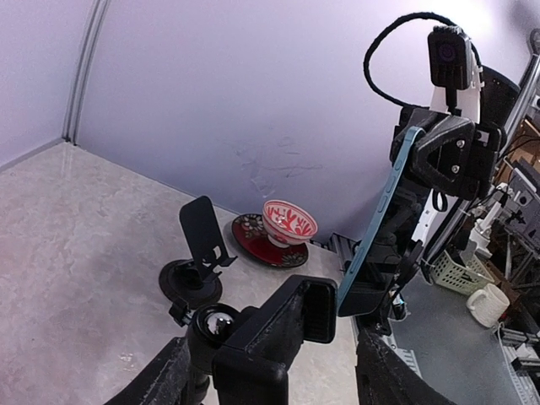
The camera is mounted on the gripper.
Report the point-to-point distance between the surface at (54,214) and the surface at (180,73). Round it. 39 cm.
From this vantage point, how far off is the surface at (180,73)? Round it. 59 cm.
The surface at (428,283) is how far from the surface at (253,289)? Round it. 52 cm.
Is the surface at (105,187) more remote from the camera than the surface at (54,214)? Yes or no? Yes.
